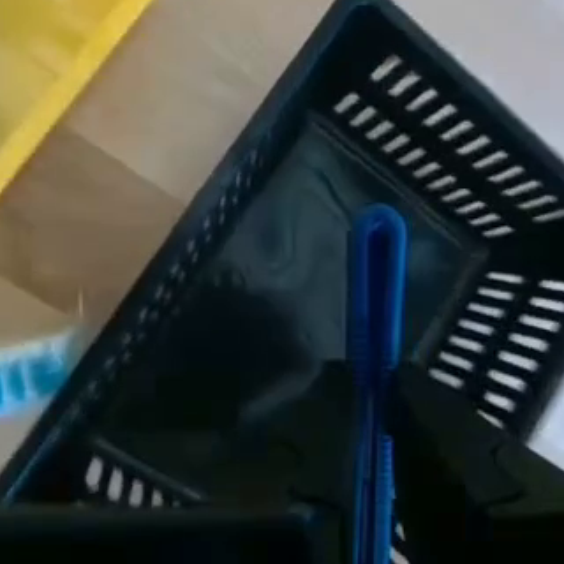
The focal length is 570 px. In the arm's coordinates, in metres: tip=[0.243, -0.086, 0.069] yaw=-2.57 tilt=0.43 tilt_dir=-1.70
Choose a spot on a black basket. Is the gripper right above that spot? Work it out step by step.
Black basket: pixel (501, 242)
Spot straight below the gripper: (283, 339)
Error right in the image ≈ 0.075 m
Error up in the image ≈ 0.032 m
Image right, in the arm's axes = (cos(yaw), sin(yaw)) = (cos(-2.57), sin(-2.57)) = (-0.841, -0.541)
Image up, in the arm's axes = (-sin(yaw), cos(yaw)) = (0.541, -0.841)
Move = error right × image right + error up × image up = 0.075 × (-0.841, -0.541) + 0.032 × (0.541, -0.841) = (-0.046, -0.067) m
Goal = tip + move = (0.243, -0.086) + (-0.046, -0.067) = (0.197, -0.153) m
Distance to move = √((-0.046)² + (-0.067)²) = 0.081 m
Lined up (within 0.02 m)? 0.081 ≥ 0.02, so no
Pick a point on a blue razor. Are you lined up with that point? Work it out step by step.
Blue razor: pixel (376, 312)
Spot straight below the gripper: (283, 339)
Error right in the image ≈ -0.005 m (measured parallel to the ground, though from here the point appears right of the landing spot)
Error up in the image ≈ 0.015 m
Image right, in the arm's axes = (cos(yaw), sin(yaw)) = (cos(-2.57), sin(-2.57)) = (-0.841, -0.541)
Image up, in the arm's axes = (-sin(yaw), cos(yaw)) = (0.541, -0.841)
Move = error right × image right + error up × image up = -0.005 × (-0.841, -0.541) + 0.015 × (0.541, -0.841) = (0.012, -0.010) m
Goal = tip + move = (0.243, -0.086) + (0.012, -0.010) = (0.255, -0.096) m
Distance to move = √(0.012² + (-0.010)²) = 0.016 m
Lined up (within 0.02 m)? 0.016 < 0.02, so yes
